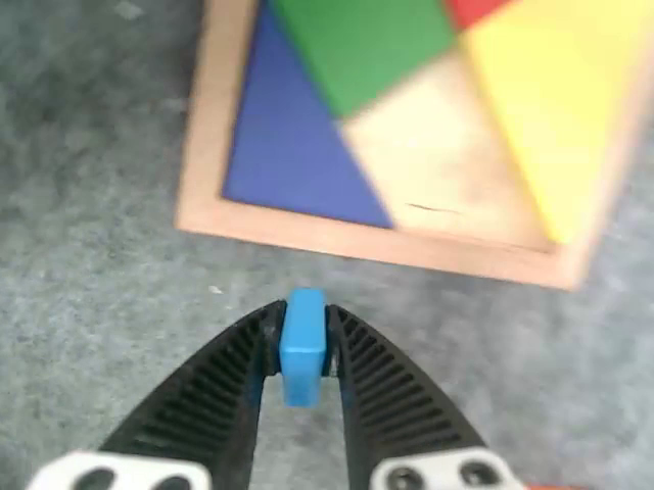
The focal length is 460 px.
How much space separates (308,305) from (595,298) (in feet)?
0.330

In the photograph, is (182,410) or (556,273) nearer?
(182,410)

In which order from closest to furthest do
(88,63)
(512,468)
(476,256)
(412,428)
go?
(412,428), (88,63), (476,256), (512,468)

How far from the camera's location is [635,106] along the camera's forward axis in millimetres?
130

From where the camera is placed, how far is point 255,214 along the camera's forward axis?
122mm

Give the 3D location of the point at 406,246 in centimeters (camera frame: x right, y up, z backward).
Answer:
(2.0, 0.0, -13.3)

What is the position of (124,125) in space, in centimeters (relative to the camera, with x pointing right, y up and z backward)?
(-5.4, 3.1, -11.8)

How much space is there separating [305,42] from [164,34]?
0.114 ft

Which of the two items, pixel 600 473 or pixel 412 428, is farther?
pixel 600 473

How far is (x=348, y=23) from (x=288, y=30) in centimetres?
1.5

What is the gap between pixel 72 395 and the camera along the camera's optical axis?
137 mm

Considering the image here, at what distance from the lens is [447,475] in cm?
7.3

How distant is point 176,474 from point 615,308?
15.0 cm

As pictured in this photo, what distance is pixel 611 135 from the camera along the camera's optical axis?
0.428 feet

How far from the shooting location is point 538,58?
0.399 ft

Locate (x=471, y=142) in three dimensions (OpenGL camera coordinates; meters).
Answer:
(0.038, 0.029, -0.131)

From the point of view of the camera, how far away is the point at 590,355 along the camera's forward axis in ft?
0.537

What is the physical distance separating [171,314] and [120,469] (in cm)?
6.7

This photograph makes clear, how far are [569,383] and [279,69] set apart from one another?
144 mm

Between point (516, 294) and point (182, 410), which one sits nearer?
point (182, 410)

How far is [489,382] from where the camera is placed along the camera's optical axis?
6.32 inches

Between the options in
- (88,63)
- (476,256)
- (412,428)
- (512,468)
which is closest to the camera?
(412,428)

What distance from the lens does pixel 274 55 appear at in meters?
0.112
